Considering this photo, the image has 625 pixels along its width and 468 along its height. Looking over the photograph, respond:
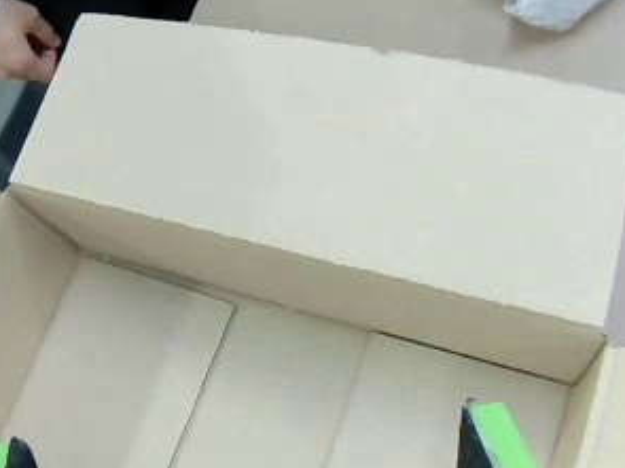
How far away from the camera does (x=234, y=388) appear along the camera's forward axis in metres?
0.470

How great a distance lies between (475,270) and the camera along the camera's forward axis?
362mm

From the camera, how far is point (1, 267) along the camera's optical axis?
45.2cm

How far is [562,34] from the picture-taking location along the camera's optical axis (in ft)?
1.721

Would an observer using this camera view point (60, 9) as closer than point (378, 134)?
No

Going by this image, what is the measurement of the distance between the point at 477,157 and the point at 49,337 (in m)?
0.314

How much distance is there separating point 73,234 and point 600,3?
41.4 cm

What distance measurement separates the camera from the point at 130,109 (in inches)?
16.97

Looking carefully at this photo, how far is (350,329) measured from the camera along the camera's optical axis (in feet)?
1.537

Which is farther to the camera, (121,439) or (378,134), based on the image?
(121,439)

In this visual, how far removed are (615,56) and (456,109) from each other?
199 millimetres

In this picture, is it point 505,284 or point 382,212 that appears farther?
point 382,212

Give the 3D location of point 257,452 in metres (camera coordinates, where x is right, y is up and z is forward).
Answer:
(-0.031, -0.132, 0.452)

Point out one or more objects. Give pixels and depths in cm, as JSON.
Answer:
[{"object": "cardboard box", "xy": [342, 195], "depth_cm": 38.7}]

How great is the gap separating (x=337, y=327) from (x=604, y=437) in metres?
0.191

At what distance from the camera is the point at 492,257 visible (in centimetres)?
36.2

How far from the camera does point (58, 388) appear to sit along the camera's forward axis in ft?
1.607

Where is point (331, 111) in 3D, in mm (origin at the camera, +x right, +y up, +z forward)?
(11, 65, 403)
